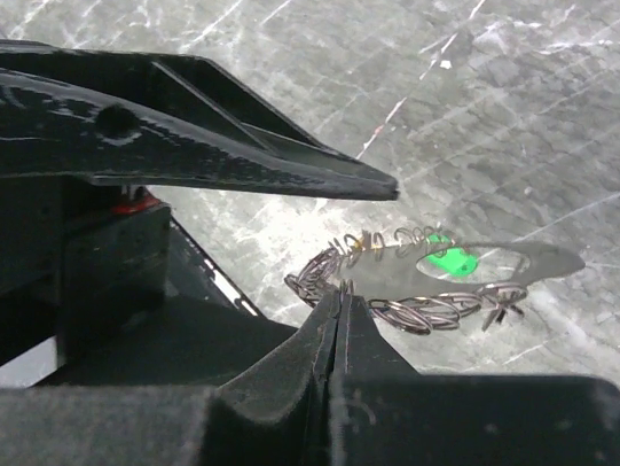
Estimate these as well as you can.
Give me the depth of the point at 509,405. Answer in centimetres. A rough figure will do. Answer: 3 cm
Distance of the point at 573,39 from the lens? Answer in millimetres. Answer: 323 mm
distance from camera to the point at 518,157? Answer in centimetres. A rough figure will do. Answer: 34 cm
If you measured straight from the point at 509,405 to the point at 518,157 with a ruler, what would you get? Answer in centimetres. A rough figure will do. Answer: 35 cm
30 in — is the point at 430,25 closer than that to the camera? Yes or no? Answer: yes
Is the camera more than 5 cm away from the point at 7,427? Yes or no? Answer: no
